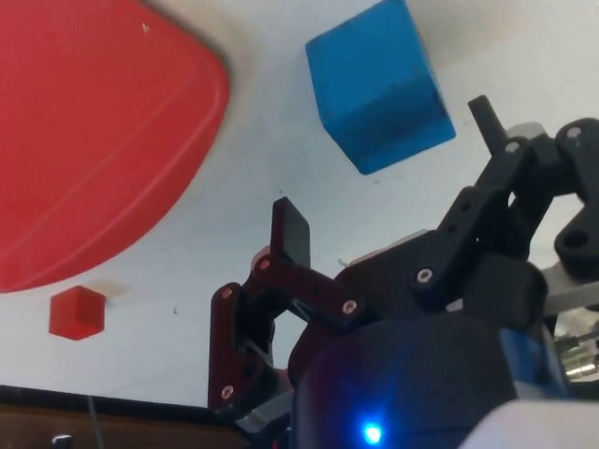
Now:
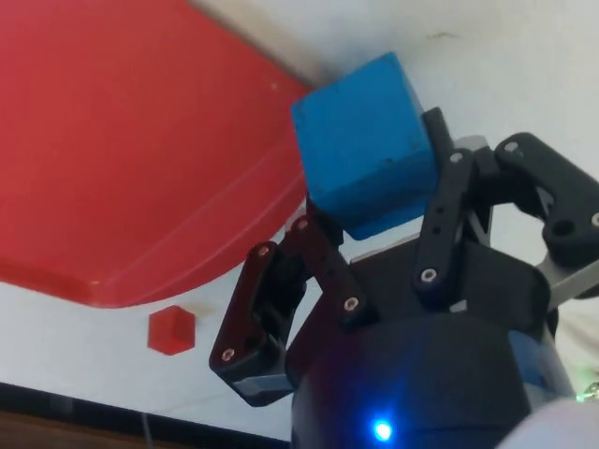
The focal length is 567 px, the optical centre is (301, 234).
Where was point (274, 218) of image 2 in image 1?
[169, 189]
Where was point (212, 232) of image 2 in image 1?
[100, 206]
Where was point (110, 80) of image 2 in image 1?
out of view
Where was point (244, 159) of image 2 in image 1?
[127, 119]
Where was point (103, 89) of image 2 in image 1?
out of view
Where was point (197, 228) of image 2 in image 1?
[82, 201]
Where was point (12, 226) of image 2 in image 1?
out of view
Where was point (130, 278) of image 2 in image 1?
[15, 259]
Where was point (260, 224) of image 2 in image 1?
[153, 197]
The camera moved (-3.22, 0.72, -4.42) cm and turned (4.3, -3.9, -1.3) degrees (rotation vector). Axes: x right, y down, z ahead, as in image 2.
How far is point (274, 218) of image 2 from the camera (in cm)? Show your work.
Same point in image 1: (169, 189)
Lens distortion: small
Without the rotation = (169, 189) rotated by (-4.3, 3.9, 1.3) degrees = (210, 229)
Disparity in x = 210 - 274 = -64 px
Pixels from centre = 210 - 301 = -91 px
Depth = (focal length * move right - pixels from centre * move ahead) / disparity = (567 * (-3.22) - (-91) * (-4.42)) / (-64) = (-1825.74 - 402.22) / (-64) = -2227.96 / (-64) = 34.8 cm
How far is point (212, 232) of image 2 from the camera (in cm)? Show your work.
Same point in image 1: (100, 206)
Lens distortion: small
Without the rotation = (100, 206) rotated by (-4.3, 3.9, 1.3) degrees = (143, 245)
Disparity in x = 143 - 212 = -69 px
Pixels from centre = 143 - 301 = -158 px
Depth = (focal length * move right - pixels from centre * move ahead) / disparity = (567 * (-3.22) - (-158) * (-4.42)) / (-69) = (-1825.74 - 698.36) / (-69) = -2524.1 / (-69) = 36.6 cm
